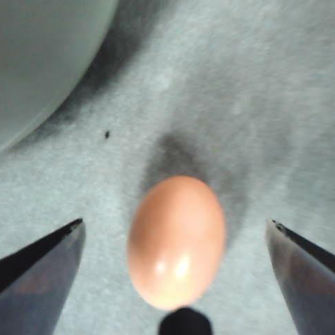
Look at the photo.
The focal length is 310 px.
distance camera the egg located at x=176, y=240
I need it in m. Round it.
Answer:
Around 0.13 meters.
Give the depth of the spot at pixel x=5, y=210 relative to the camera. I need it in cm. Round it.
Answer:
Around 18 centimeters.
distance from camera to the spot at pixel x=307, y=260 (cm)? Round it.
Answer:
Around 10 centimeters.
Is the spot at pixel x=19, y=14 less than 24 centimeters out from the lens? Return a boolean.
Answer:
True
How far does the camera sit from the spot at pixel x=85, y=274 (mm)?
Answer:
Around 173 millimeters.
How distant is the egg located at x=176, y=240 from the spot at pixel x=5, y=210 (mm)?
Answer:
Around 106 millimeters.
